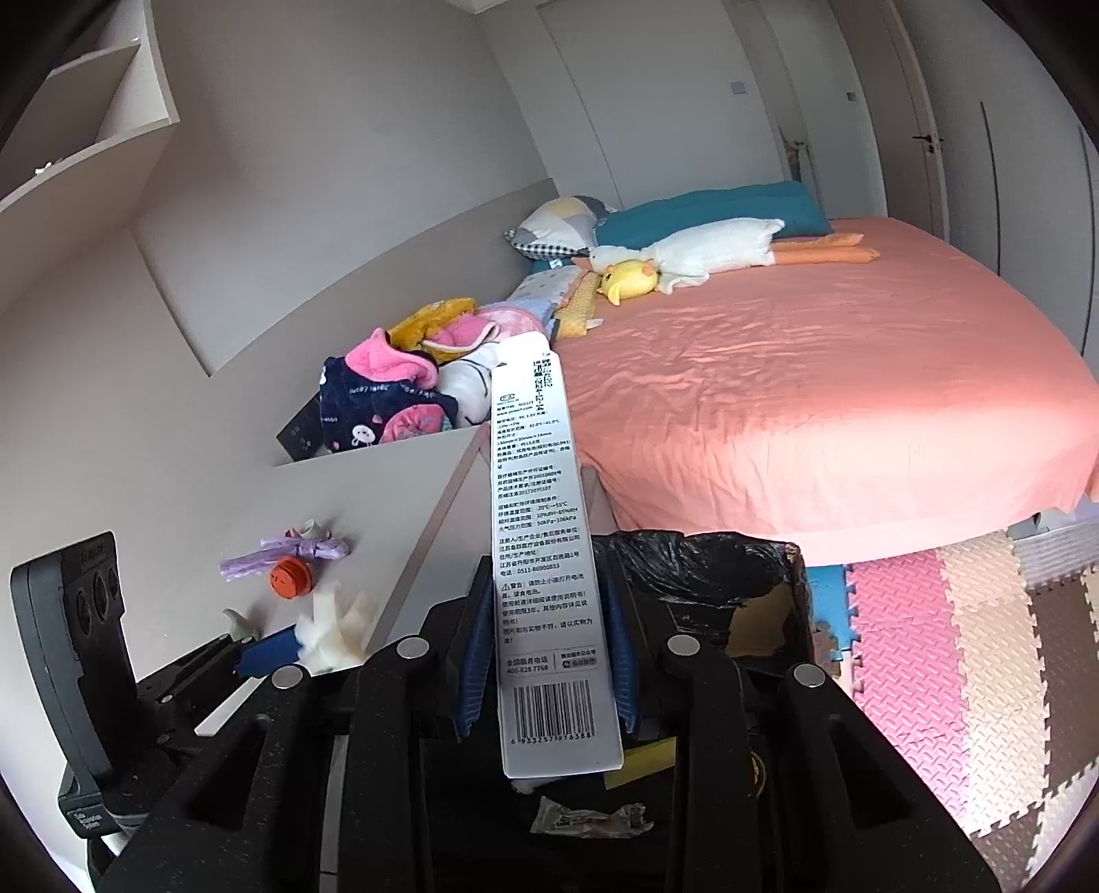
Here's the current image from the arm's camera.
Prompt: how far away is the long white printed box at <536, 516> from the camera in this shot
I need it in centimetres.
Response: I'd say 11.6 centimetres.

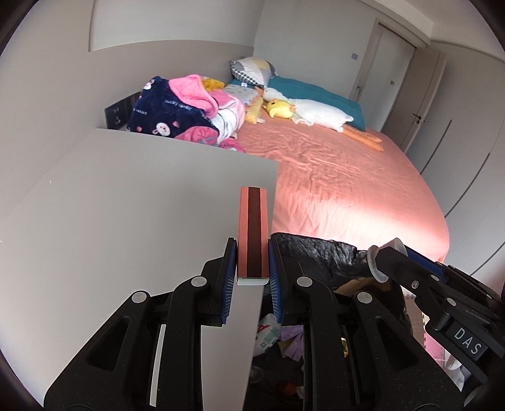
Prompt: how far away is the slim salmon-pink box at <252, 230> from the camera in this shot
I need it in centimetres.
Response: I'd say 11.9 centimetres.

